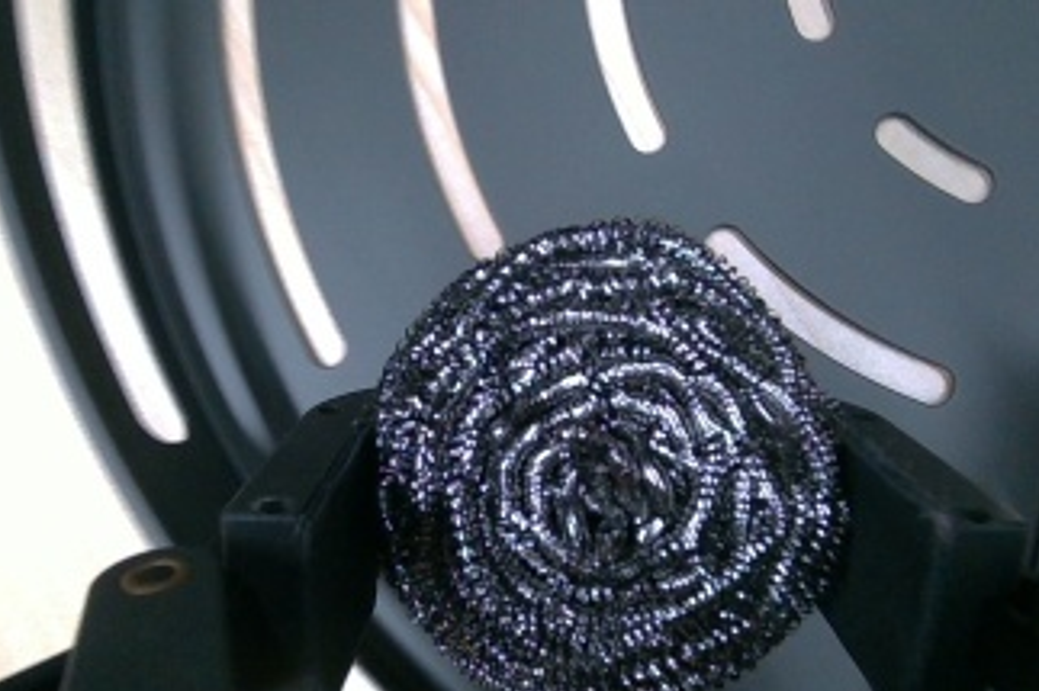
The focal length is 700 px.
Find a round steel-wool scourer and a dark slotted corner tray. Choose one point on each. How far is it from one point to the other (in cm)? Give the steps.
Round steel-wool scourer: pixel (616, 506), depth ≈ 6.2 cm
Dark slotted corner tray: pixel (960, 278), depth ≈ 13.9 cm
Offset in the image plane ≈ 8.6 cm
Depth offset = 13.9 - 6.2 = 7.7 cm
Total distance = √(offset in the image plane² + depth offset²) = √(8.6² + 7.7²) = 11.5 cm
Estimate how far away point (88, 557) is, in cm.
15.6
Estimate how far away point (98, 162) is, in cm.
15.6
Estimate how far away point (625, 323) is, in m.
0.065
